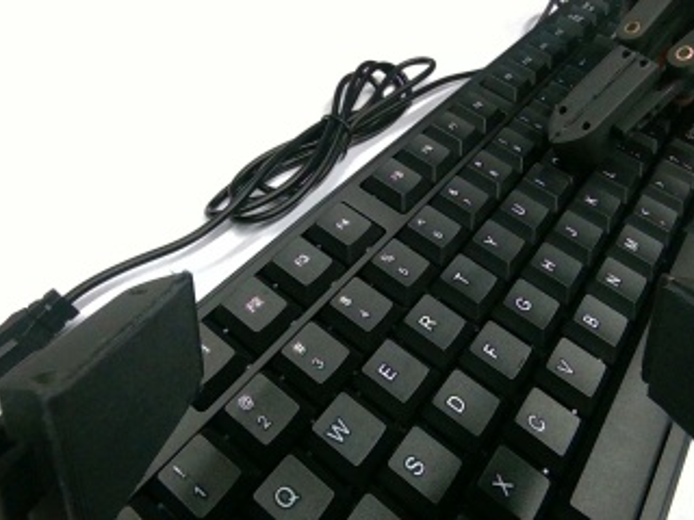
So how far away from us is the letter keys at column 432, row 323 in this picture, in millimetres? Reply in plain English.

The distance between the lens and the letter keys at column 432, row 323 is 131 millimetres.

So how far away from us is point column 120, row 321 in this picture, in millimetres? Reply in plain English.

The distance between the lens and point column 120, row 321 is 73 millimetres.

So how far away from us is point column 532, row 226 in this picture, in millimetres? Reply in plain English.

The distance between the lens and point column 532, row 226 is 154 millimetres.

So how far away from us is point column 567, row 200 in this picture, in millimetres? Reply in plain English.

The distance between the lens and point column 567, row 200 is 167 millimetres.

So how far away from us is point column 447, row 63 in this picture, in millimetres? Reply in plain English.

The distance between the lens and point column 447, row 63 is 247 millimetres.

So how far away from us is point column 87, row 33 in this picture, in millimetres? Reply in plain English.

The distance between the lens and point column 87, row 33 is 245 millimetres.

